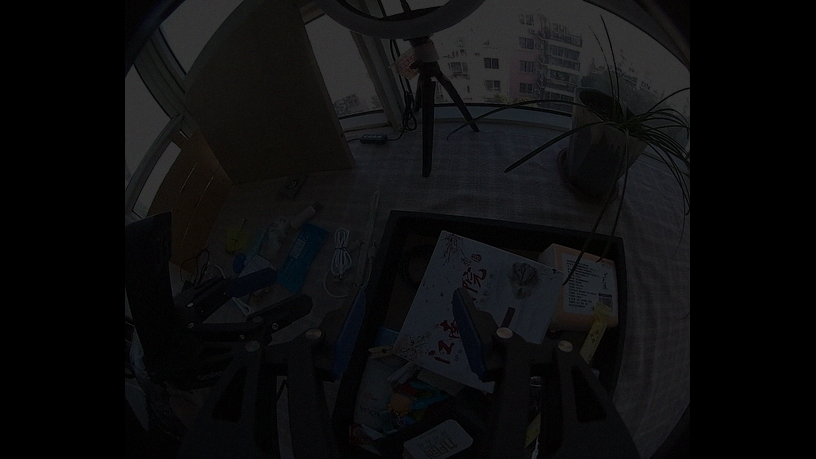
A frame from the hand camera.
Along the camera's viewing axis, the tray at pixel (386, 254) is 261 millimetres out.
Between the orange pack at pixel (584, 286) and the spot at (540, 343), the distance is 86 millimetres.
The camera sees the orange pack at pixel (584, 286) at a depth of 167 millimetres.
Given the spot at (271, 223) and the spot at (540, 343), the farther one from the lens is the spot at (271, 223).
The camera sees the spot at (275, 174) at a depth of 491 millimetres.
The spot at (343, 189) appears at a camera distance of 398 millimetres.
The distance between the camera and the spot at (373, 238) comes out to 330 millimetres.
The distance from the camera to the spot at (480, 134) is 376 millimetres.
